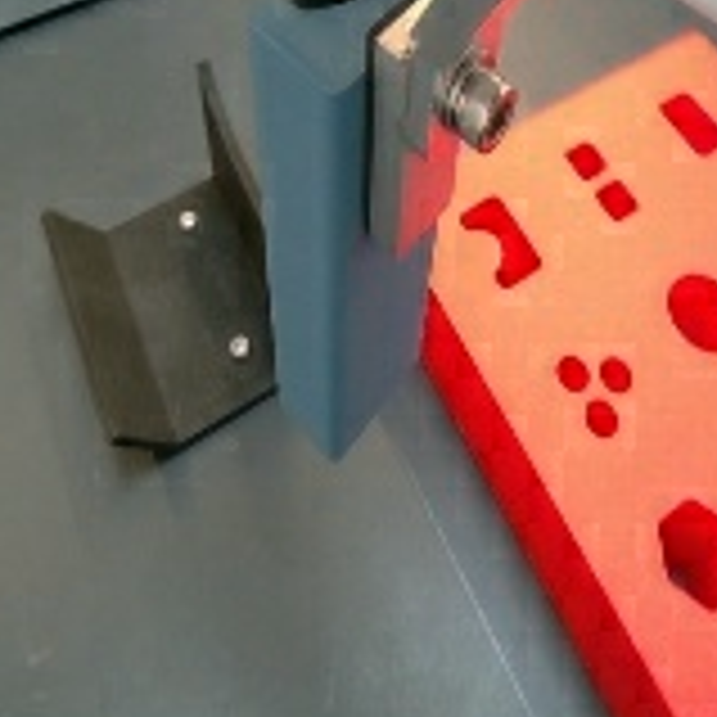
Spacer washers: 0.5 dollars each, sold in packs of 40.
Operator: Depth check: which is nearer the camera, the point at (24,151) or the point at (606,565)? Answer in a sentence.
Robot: Between the point at (24,151) and the point at (606,565), the lens is nearest to the point at (606,565).
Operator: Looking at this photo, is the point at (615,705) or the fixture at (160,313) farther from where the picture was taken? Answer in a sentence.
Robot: Comparing the fixture at (160,313) and the point at (615,705), the more distant object is the fixture at (160,313).
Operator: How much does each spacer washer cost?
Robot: 0.5 dollars each
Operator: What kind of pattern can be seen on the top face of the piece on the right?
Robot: It has cut-outs in various shapes, including a cluster of three small round ones.
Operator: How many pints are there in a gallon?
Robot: There are 8 pints in a gallon.
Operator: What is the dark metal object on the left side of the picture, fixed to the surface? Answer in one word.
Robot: Bracket
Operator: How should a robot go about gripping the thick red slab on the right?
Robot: Grip it squarely by its straight outer edges, keeping clear of the cut-outs.
